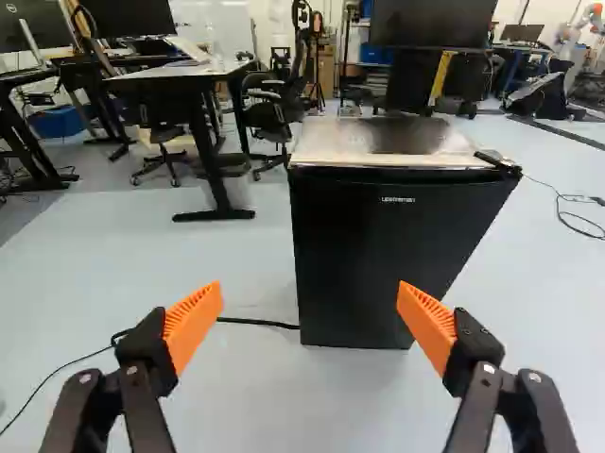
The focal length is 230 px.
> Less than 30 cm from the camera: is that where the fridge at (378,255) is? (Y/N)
N
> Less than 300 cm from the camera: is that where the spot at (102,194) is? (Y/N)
Y
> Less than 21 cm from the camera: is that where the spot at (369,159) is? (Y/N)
N
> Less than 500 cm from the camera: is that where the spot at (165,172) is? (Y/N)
Y
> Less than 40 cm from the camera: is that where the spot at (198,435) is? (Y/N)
N
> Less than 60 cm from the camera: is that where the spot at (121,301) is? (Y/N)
N
